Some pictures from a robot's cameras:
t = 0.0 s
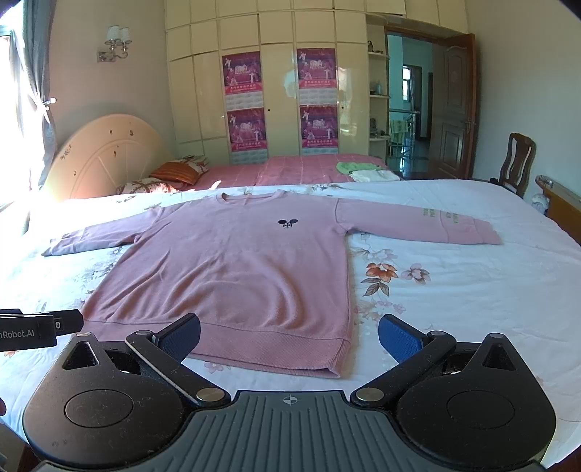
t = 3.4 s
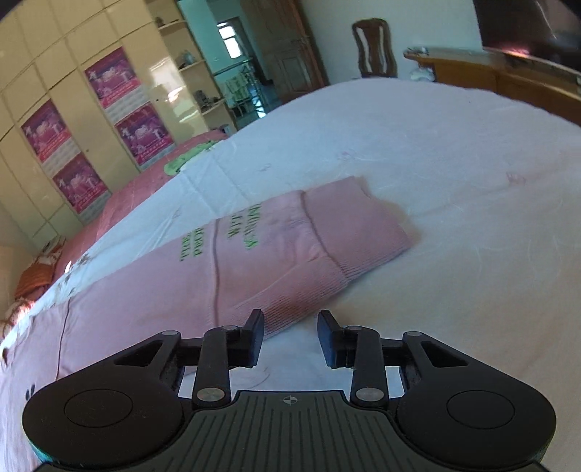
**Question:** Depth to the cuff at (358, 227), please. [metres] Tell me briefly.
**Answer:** 0.202 m.

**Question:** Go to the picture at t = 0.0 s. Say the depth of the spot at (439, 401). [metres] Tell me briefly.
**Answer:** I'd say 0.048 m.

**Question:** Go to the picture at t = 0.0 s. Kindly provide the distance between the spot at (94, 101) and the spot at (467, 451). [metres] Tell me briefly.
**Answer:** They're about 2.012 m apart.

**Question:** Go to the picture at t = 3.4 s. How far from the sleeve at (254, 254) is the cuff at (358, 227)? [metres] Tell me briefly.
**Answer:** Somewhere around 0.085 m.

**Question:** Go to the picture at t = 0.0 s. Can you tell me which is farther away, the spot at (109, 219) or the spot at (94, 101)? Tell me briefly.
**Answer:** My answer is the spot at (94, 101).

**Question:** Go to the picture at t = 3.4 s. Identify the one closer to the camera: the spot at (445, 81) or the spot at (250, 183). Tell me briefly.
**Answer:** Going with the spot at (250, 183).

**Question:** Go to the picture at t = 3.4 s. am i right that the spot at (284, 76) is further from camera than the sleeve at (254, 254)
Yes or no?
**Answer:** yes

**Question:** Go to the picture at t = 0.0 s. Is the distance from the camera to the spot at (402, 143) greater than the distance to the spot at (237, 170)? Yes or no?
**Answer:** yes

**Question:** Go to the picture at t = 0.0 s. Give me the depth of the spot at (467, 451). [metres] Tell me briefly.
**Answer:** Estimated at 0.032 m.

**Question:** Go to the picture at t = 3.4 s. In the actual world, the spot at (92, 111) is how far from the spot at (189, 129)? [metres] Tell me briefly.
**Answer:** Just about 0.918 m.

